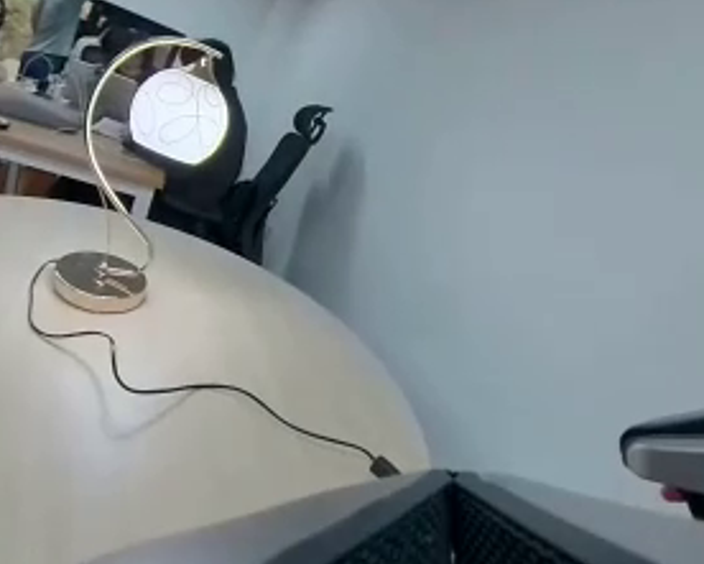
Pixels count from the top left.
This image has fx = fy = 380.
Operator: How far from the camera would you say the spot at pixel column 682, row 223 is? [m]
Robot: 0.577
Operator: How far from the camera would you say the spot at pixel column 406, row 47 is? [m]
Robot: 1.541
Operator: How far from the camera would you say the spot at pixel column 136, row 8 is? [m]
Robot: 2.941
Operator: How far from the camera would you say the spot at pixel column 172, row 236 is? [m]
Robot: 0.889
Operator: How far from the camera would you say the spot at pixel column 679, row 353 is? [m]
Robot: 0.541
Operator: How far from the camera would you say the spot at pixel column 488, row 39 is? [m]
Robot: 1.145
